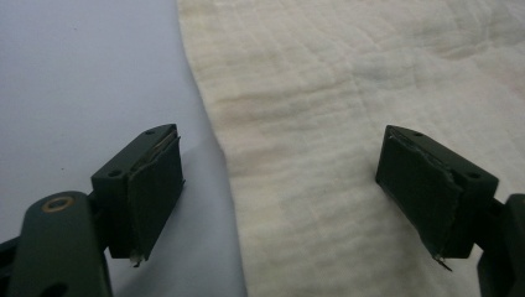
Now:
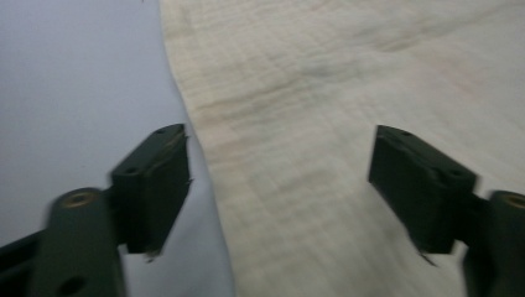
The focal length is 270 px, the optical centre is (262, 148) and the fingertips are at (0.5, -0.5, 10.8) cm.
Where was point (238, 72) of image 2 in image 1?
[271, 63]
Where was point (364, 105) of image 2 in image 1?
[424, 121]
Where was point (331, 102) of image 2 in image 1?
[384, 112]
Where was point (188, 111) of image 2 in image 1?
[206, 105]
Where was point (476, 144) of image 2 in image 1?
out of view
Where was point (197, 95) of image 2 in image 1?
[218, 86]
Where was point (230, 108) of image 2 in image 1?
[261, 105]
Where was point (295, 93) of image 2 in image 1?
[342, 97]
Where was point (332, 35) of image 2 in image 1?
[389, 30]
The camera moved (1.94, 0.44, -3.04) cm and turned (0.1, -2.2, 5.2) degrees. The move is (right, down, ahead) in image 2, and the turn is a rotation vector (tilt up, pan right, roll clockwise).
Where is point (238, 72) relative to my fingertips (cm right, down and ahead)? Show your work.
In image 1: (271, 63)
Lens distortion: small
Without the rotation = (271, 63) rotated by (-0.1, 2.2, -5.2) degrees = (274, 62)
Shift in x = 274 - 238 = 36 px
Pixels from centre = 274 - 262 = 12 px
Depth = (focal length * move right - pixels from centre * move ahead) / shift = (270 * 1.94 - 12 * (-3.04)) / 36 = (523.8 - (-36.48)) / 36 = 560.28 / 36 = 15.6 cm
Right of the camera = (x - centre x) * depth / focal length = (238 - 262) * 15.6 / 270 = -1.4 cm
Down from the camera = (y - centre y) * depth / focal length = (72 - 148) * 15.6 / 270 = -4.4 cm
From the fingertips = (right, down, depth) - fingertips = (-1.4, -4.4, 15.6) - (0.5, -0.5, 10.8) = (-1.9, -3.9, 4.8) cm
Between the fingers? no
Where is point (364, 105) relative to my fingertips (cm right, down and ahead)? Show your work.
In image 1: (424, 121)
Lens distortion: small
Without the rotation = (424, 121) rotated by (-0.1, 2.2, -5.2) degrees = (435, 105)
Shift in x = 435 - 364 = 71 px
Pixels from centre = 435 - 262 = 173 px
Depth = (focal length * move right - pixels from centre * move ahead) / shift = (270 * 1.94 - 173 * (-3.04)) / 71 = (523.8 - (-525.92)) / 71 = 1049.72 / 71 = 14.8 cm
Right of the camera = (x - centre x) * depth / focal length = (364 - 262) * 14.8 / 270 = 5.6 cm
Down from the camera = (y - centre y) * depth / focal length = (105 - 148) * 14.8 / 270 = -2.4 cm
From the fingertips = (right, down, depth) - fingertips = (5.6, -2.4, 14.8) - (0.5, -0.5, 10.8) = (5.1, -1.9, 4.0) cm
Between the fingers? no
